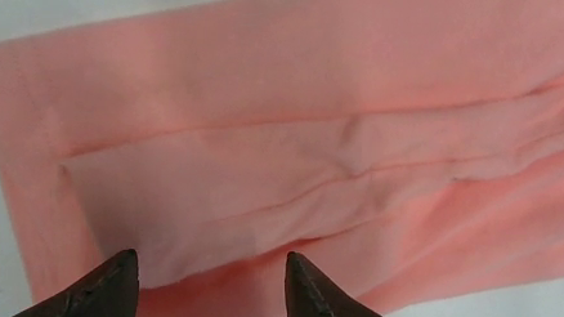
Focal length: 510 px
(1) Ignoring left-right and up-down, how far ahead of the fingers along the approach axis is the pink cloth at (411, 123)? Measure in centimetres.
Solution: Along where the gripper points, the separation between its tips and the pink cloth at (411, 123) is 6.6 centimetres.
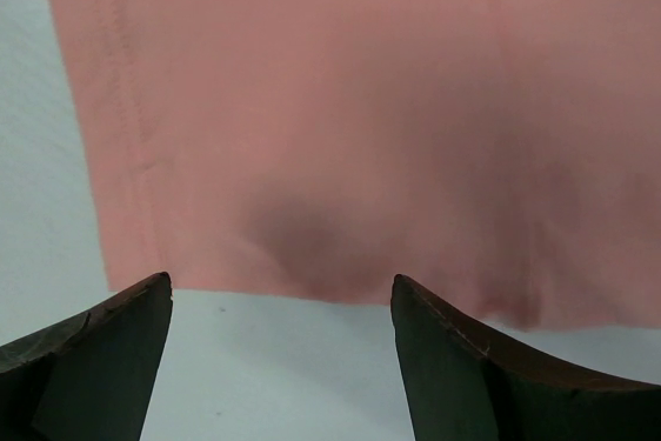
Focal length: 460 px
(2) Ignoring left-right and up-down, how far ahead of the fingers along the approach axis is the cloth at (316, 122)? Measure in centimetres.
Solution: Along where the gripper points, the separation between its tips and the cloth at (316, 122) is 4.7 centimetres.
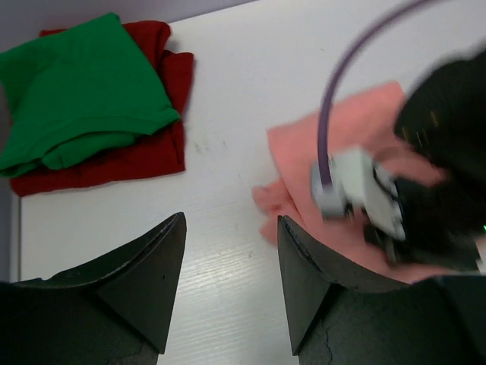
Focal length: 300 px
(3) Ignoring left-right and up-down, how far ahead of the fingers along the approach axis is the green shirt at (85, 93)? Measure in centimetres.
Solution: Along where the gripper points, the separation between its tips and the green shirt at (85, 93) is 26.3 centimetres.
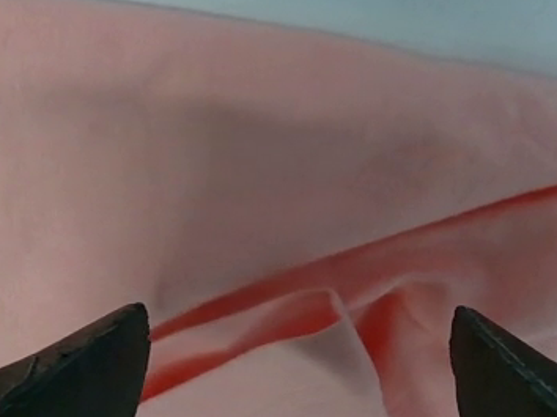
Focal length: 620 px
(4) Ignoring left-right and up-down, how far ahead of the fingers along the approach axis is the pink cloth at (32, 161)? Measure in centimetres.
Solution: Along where the gripper points, the separation between its tips and the pink cloth at (32, 161) is 2.2 centimetres.
